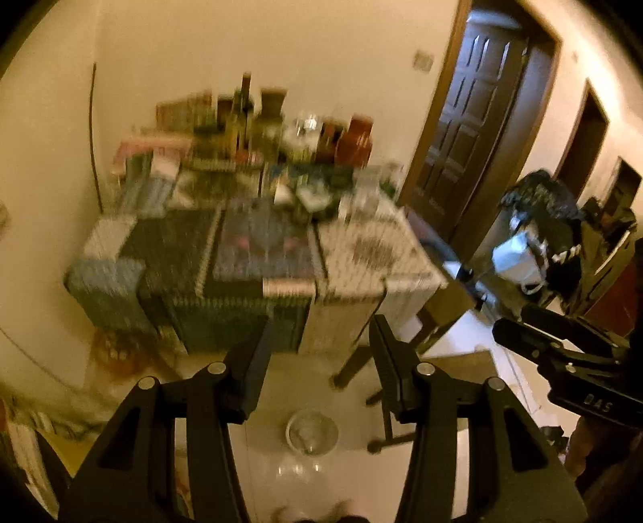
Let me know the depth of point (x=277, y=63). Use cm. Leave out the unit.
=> 66.4
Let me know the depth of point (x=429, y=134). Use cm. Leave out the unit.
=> 94.5
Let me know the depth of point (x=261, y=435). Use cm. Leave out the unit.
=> 72.1
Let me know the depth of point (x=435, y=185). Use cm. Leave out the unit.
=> 181.7
